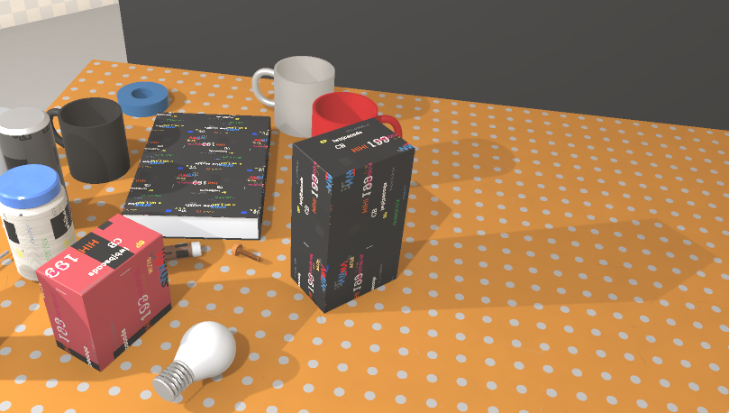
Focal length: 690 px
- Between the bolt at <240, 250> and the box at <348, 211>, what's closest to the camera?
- Closer: the box
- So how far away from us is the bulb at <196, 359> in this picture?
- 23.9 inches.
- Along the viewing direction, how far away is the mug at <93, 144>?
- It's roughly 32.4 inches from the lens.
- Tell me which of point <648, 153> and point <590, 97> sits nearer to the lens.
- It's point <648, 153>.
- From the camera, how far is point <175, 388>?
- I'd say 23.3 inches.
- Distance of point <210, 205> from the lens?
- Point <210, 205> sits about 31.0 inches away.
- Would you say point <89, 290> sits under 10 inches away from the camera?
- No.
